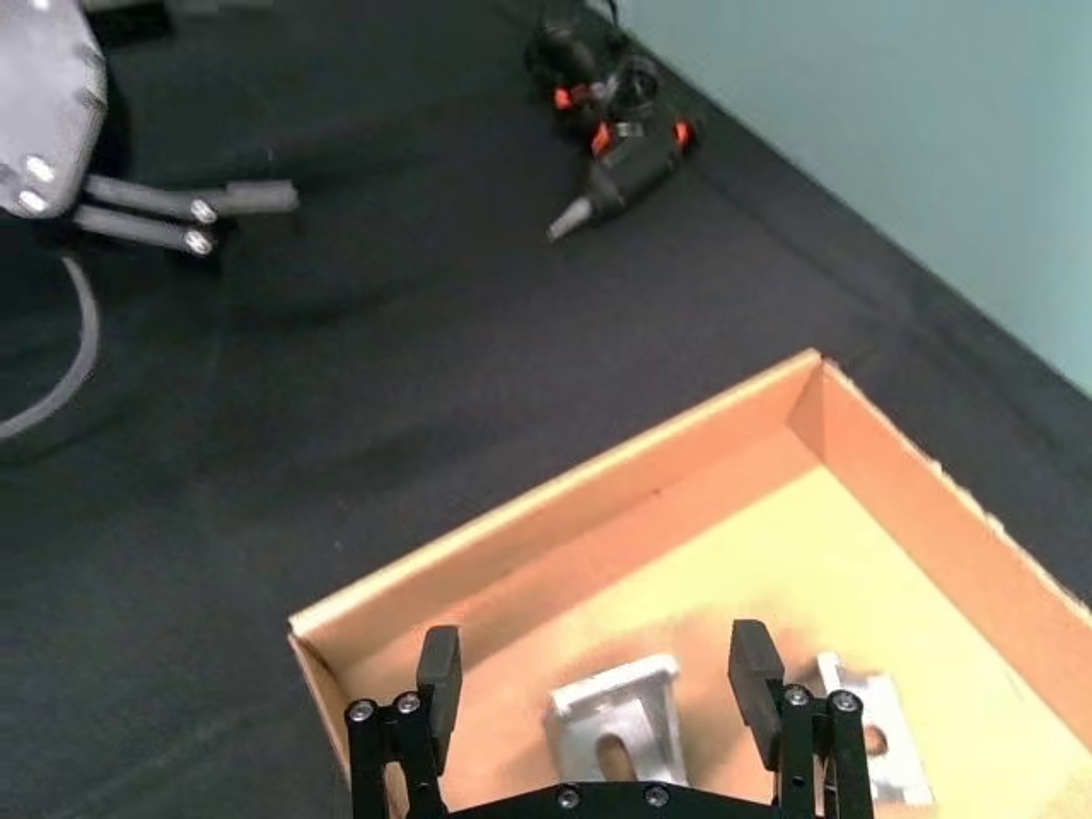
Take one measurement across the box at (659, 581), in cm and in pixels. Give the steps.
Physical size ≈ 20.5 cm
Edge pixels: (373, 576), (1059, 588)
Size in pixels = √((1059 - 373)² + (588 - 576)²) = 686 px
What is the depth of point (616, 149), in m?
0.332
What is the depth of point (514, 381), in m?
0.282
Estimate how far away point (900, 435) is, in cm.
23.0
